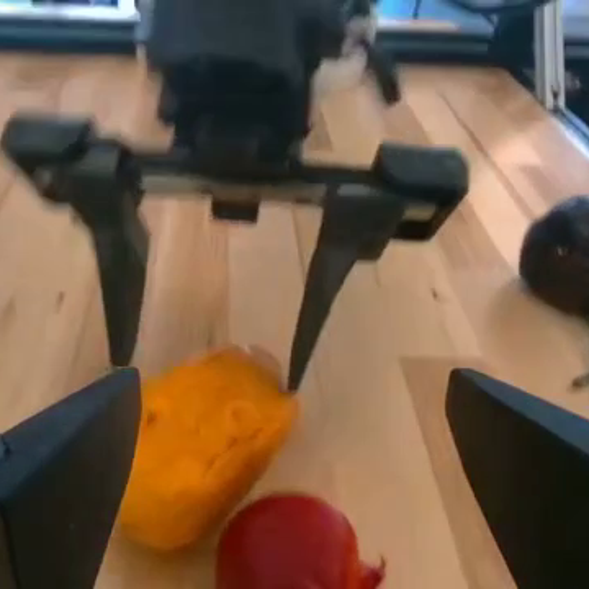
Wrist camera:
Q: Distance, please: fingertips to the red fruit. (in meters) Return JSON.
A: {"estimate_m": 0.079}
